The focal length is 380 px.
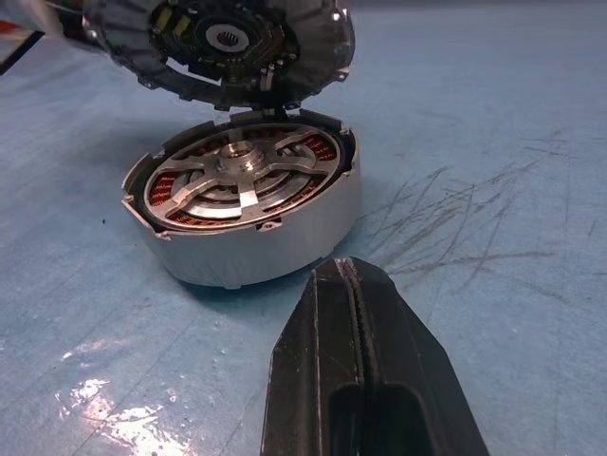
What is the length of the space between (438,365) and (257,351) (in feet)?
0.235

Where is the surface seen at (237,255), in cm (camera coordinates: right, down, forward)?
(-2.0, 0.9, 12.5)

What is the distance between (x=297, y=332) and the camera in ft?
0.233

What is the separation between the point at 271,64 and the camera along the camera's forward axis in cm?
15.8

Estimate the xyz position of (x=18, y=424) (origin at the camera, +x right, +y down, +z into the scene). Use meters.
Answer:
(-0.087, 0.060, 0.115)

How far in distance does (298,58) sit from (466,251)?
0.333ft

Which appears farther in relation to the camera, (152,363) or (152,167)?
(152,167)

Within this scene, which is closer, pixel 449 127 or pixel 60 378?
pixel 60 378

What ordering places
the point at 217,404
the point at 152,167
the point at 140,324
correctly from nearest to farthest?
the point at 217,404, the point at 140,324, the point at 152,167

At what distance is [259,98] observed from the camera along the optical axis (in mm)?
177

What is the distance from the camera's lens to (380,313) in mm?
72

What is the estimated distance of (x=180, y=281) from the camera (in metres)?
0.155

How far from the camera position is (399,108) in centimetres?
25.3

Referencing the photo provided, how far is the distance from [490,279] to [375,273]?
66mm

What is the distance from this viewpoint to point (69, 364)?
0.427ft

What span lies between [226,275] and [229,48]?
0.306 feet

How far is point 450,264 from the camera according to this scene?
13.9cm
